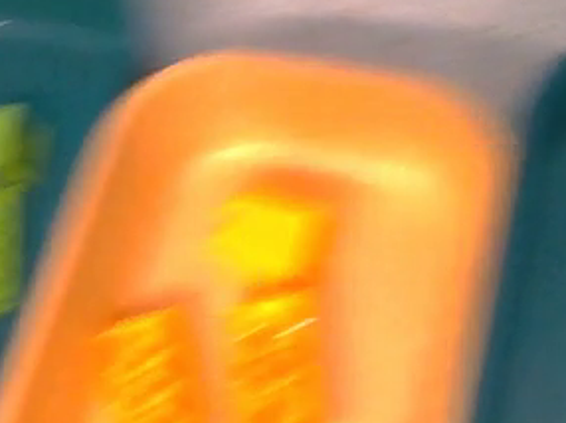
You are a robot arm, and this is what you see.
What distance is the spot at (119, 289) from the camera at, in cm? 35.2 cm
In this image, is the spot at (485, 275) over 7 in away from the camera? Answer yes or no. Yes
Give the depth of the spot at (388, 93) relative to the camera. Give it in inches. 12.5 in
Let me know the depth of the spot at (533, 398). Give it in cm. 31.8 cm
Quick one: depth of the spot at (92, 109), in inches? 15.9 in
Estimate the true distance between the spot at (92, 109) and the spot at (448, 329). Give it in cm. 21.0 cm
